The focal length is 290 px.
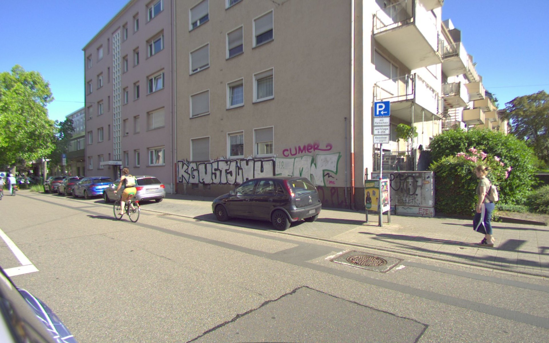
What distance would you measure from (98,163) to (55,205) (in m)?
16.6

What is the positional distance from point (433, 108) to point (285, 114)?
6.35m

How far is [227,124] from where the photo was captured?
15869mm

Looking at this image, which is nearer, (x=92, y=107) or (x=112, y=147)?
(x=112, y=147)

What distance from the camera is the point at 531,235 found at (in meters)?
6.32

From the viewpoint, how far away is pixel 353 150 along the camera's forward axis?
1084 centimetres

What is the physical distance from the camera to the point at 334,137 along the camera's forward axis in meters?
11.5

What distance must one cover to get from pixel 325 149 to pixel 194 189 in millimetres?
9989

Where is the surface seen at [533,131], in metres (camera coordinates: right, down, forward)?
(47.37, -6.78, 51.43)

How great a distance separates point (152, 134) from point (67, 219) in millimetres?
12600

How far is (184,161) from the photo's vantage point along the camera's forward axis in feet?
61.9

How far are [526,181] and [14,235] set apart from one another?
603 inches

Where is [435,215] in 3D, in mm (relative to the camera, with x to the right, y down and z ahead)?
(5120, 1341, 8845)

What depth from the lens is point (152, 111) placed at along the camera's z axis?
2190 centimetres

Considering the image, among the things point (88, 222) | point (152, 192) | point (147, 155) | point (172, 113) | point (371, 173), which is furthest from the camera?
point (147, 155)

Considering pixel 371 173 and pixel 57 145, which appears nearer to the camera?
pixel 371 173

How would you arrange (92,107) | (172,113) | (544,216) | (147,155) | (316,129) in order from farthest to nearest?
(92,107) → (147,155) → (172,113) → (316,129) → (544,216)

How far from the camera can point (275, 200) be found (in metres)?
7.79

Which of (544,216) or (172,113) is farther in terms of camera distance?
(172,113)

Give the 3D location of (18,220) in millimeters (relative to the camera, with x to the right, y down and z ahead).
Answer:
(-8836, 1710, 10003)

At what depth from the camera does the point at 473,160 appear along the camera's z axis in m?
8.39

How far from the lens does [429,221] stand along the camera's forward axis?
8.07 metres

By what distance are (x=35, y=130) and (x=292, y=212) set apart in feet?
111
